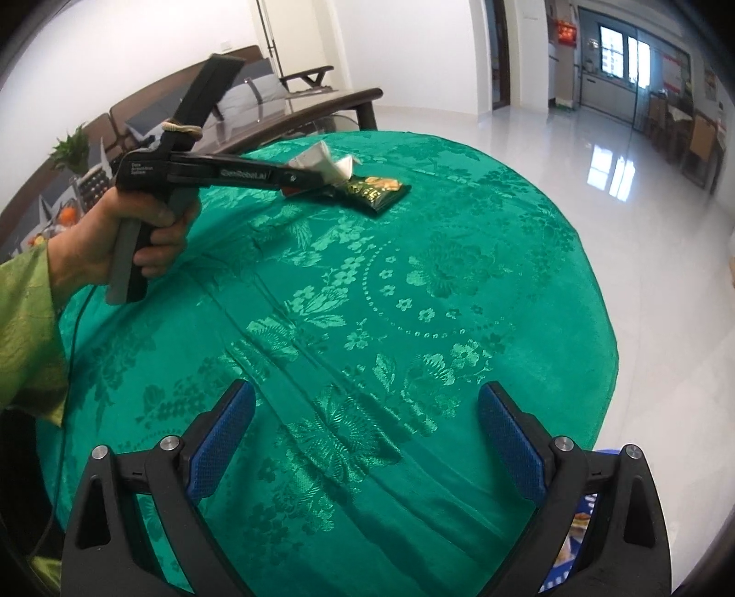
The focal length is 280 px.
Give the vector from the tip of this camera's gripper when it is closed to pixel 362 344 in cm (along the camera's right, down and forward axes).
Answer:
(-0.2, -1.6, 1.3)

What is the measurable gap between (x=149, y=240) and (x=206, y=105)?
11.1cm

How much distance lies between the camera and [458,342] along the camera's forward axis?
134 millimetres

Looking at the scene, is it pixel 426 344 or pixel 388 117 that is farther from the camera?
pixel 388 117

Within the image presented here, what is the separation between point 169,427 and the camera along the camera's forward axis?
0.13 metres

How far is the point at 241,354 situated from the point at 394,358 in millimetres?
87

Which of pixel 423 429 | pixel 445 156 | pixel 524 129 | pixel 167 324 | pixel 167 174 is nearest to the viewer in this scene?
pixel 423 429

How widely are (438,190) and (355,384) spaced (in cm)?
19.8

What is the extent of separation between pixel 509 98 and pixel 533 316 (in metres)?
3.64

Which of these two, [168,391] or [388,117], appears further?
[388,117]

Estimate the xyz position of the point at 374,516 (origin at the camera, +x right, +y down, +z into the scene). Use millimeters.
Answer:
(4, 79, 83)

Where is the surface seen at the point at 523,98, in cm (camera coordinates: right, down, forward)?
(187.1, -240.7, 226.6)

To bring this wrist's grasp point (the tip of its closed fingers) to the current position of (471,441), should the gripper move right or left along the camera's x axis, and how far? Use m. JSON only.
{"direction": "right", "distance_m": 0.042}

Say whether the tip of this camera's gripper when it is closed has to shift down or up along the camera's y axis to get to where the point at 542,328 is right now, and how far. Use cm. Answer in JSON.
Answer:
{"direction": "up", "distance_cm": 2.3}

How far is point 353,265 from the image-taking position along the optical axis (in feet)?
0.61

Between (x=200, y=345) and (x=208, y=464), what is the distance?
0.12m

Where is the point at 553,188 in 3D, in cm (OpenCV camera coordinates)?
(93.4, -56.9, 107.9)

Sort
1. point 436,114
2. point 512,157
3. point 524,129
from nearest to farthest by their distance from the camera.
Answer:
point 512,157
point 524,129
point 436,114

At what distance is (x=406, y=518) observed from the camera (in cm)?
8.0

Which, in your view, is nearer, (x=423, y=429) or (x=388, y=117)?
(x=423, y=429)

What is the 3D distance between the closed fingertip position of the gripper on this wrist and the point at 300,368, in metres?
0.03

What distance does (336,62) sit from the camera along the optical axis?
2.15m

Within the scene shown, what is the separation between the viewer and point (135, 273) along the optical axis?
0.574 ft

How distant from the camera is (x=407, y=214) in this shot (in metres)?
0.22

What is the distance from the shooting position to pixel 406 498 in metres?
0.09

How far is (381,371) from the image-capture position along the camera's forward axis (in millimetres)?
129

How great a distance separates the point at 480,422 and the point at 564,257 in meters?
0.14
